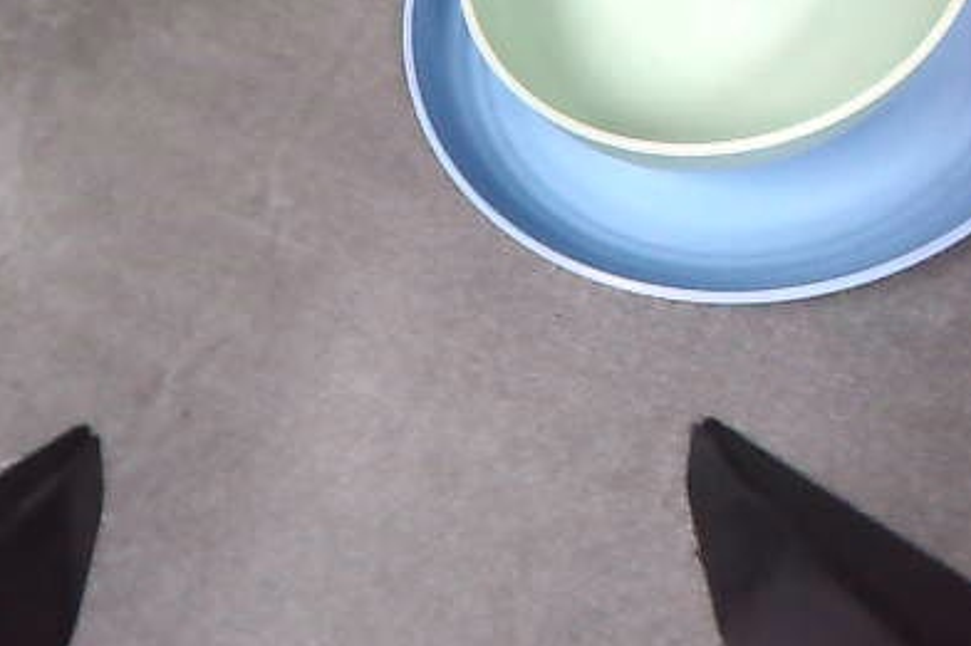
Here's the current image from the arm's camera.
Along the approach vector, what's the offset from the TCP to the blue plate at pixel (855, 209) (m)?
~0.187 m

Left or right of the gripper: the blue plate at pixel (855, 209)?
Right

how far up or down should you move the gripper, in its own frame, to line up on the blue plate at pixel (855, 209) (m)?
Down: 0.046 m

